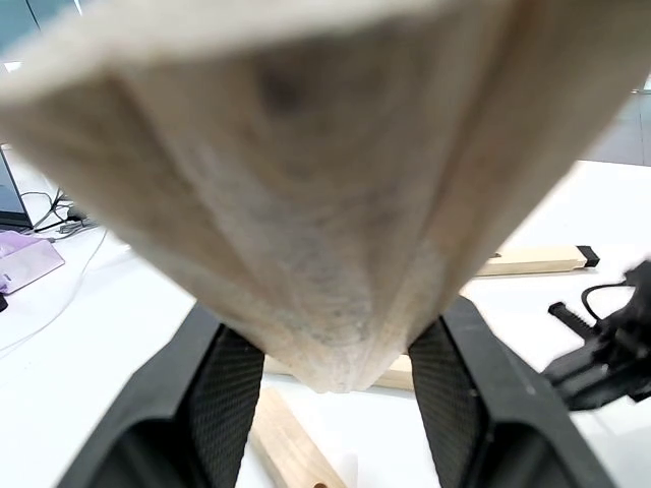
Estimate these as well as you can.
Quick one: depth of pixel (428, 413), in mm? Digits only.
73
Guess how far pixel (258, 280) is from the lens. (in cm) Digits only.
5.6
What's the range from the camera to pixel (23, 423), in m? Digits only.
0.295
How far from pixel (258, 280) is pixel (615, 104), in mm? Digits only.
57
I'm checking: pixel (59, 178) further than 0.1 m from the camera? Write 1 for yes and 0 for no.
0
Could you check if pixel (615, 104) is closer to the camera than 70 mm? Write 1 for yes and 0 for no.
1
